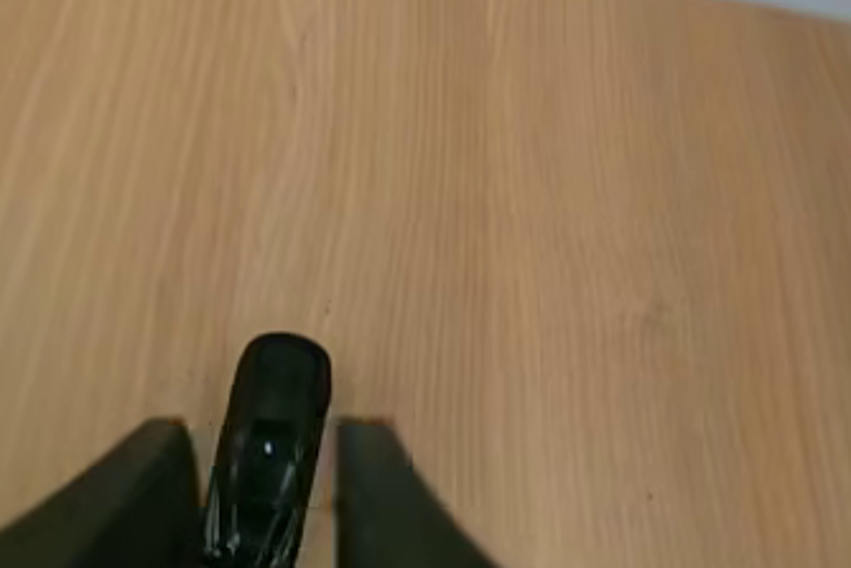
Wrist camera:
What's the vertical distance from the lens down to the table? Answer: The camera is at 279 mm.
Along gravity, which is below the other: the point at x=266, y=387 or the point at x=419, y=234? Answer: It's the point at x=419, y=234.
